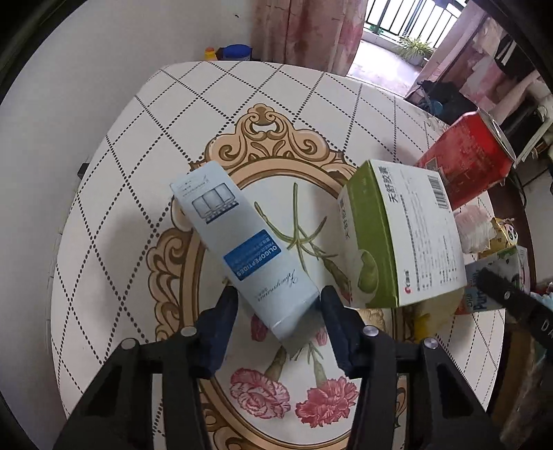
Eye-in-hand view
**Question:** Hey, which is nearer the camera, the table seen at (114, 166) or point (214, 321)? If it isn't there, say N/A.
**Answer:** point (214, 321)

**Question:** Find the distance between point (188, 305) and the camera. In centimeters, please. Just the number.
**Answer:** 12.7

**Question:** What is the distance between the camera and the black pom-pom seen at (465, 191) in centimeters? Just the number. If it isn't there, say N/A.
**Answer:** N/A

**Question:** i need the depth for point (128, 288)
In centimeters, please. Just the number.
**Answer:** 12.4

